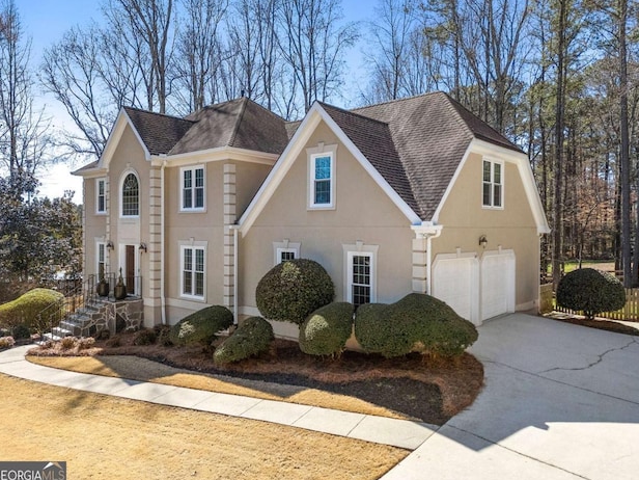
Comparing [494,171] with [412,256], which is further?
[494,171]

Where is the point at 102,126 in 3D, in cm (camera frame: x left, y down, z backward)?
(1427, -746, -2800)

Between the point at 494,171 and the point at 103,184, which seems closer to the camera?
the point at 494,171

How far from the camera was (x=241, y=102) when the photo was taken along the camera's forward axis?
16.7 m

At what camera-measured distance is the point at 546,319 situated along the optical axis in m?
13.9

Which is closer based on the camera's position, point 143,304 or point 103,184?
point 143,304

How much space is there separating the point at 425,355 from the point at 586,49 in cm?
1957

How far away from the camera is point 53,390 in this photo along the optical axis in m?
9.99

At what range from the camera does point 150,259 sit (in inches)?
622

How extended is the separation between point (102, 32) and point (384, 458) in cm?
3010

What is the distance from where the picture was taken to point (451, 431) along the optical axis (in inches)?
261

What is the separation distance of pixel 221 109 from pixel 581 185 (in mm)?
24597

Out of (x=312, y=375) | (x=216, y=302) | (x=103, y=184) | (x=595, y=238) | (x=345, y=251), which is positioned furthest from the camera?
(x=595, y=238)

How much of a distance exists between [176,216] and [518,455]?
13320mm

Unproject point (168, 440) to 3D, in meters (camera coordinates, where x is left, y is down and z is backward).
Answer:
(2.43, 3.21, -6.88)

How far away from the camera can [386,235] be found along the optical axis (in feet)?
36.1

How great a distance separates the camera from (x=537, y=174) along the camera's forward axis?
34.3 meters

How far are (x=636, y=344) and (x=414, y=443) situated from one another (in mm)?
9145

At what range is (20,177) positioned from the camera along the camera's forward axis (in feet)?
75.4

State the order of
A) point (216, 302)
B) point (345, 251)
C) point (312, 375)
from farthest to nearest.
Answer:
1. point (216, 302)
2. point (345, 251)
3. point (312, 375)

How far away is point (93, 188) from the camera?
1979cm

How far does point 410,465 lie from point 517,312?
10709mm

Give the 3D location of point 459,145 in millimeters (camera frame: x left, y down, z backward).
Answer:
(-3820, -2569, -11569)
